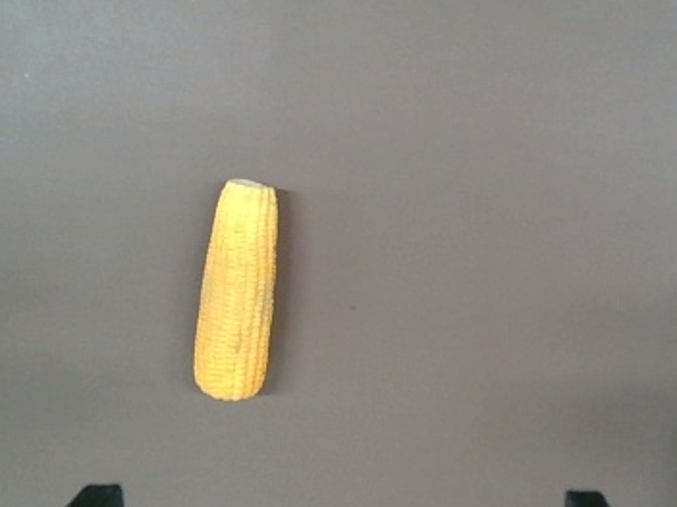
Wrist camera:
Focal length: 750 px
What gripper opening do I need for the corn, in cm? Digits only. 4.7
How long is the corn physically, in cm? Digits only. 15.3
